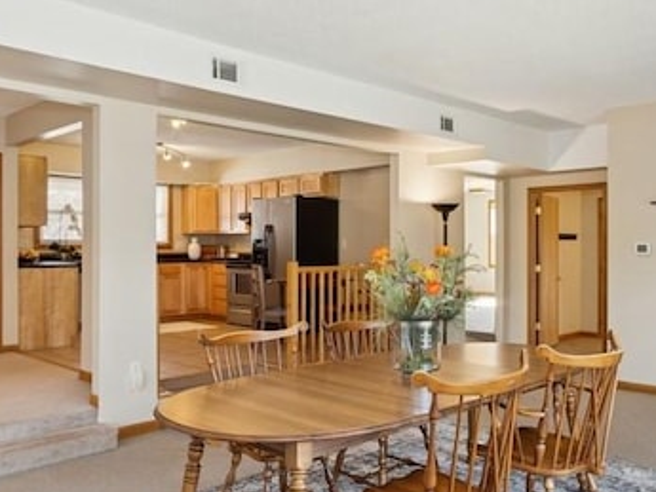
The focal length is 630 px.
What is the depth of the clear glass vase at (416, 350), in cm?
290.8
